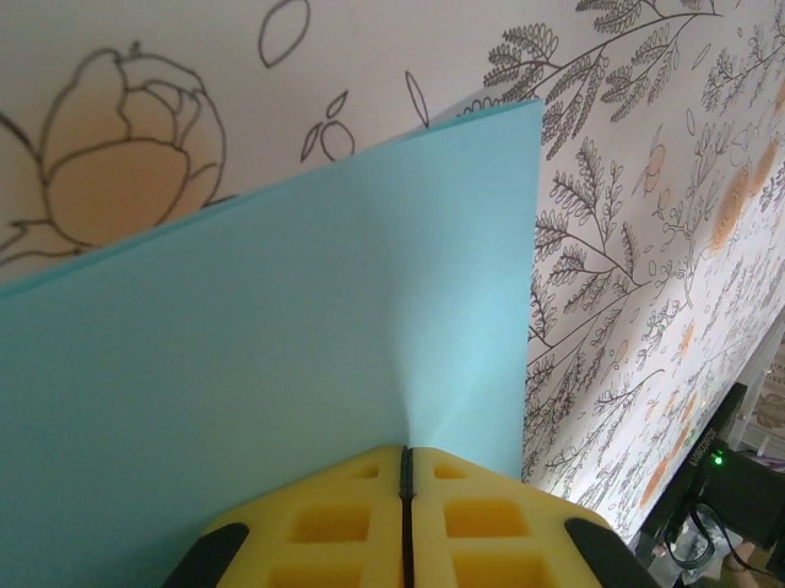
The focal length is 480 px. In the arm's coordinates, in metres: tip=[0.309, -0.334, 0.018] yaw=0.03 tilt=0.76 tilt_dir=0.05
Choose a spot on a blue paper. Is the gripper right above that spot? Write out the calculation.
Blue paper: at (334, 315)
Spot straight below the gripper: (400, 465)
Error right in the image: about -0.014 m
Error up in the image: about 0.039 m
Image right, in the arm's axes = (cos(yaw), sin(yaw)) = (cos(0.03), sin(0.03)) = (1.000, 0.030)
Image up, in the arm's axes = (-sin(yaw), cos(yaw)) = (-0.030, 1.000)
Move = error right * image right + error up * image up = -0.014 * (1.000, 0.030) + 0.039 * (-0.030, 1.000) = (-0.015, 0.039) m
New position = tip + move = (0.309, -0.334) + (-0.015, 0.039) = (0.294, -0.295) m
Length of the move = sqrt((-0.015)^2 + 0.039^2) = 0.042 m
Lined up (within 0.02 m)? 0.042 >= 0.02, so no
